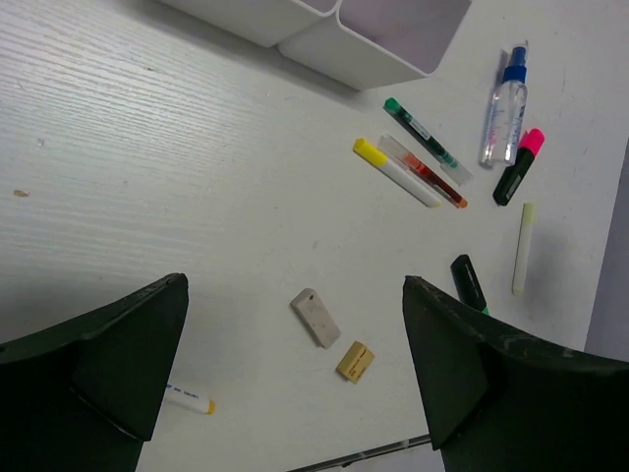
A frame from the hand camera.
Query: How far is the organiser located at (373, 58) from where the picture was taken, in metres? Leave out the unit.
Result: 0.256
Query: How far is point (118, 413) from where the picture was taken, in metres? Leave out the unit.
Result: 0.096
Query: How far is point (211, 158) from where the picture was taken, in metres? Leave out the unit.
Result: 0.262
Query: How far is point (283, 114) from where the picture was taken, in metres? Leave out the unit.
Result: 0.288
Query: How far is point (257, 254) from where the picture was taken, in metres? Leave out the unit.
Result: 0.292
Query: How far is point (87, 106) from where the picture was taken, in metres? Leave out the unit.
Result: 0.218
